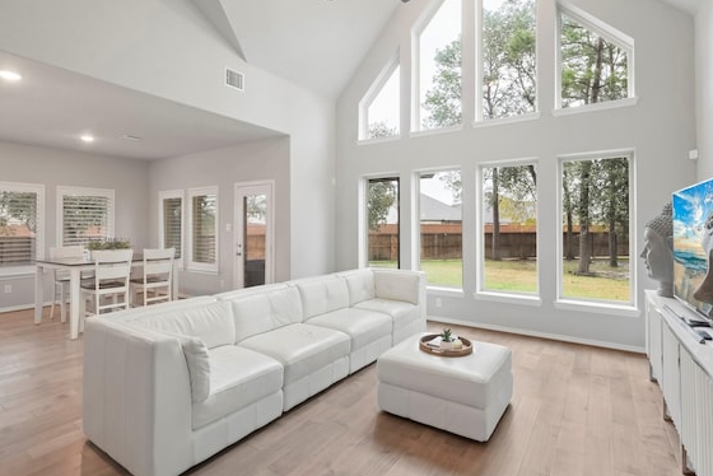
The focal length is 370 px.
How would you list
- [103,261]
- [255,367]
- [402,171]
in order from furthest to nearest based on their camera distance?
1. [402,171]
2. [103,261]
3. [255,367]

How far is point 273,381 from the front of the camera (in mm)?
2495

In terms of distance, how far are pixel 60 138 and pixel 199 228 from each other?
8.21 ft

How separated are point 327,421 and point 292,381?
372 millimetres

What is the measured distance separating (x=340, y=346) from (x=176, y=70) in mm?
3418

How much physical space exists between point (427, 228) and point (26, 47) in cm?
477

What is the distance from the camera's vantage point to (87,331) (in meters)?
2.24

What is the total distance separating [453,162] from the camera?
507 cm

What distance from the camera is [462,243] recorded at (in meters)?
5.09

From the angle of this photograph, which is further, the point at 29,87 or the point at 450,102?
the point at 450,102

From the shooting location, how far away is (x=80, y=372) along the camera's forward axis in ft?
11.4

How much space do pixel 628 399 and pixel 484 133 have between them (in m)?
3.30

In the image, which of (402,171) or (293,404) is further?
(402,171)

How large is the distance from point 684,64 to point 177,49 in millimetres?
5279

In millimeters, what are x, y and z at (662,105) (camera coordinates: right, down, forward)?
(3178, -1385, 3769)

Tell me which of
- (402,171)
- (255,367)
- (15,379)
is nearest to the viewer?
(255,367)

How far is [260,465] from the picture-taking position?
2.15 meters

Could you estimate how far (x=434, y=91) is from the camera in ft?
17.8

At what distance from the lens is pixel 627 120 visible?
3957 mm

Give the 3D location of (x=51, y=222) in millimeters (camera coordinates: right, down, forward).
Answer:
(-5275, -285, 6423)

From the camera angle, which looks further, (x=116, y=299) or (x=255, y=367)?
(x=116, y=299)

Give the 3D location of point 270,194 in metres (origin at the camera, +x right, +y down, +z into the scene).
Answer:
(-1.35, -0.70, 5.78)

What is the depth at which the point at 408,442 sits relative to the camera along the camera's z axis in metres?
2.38
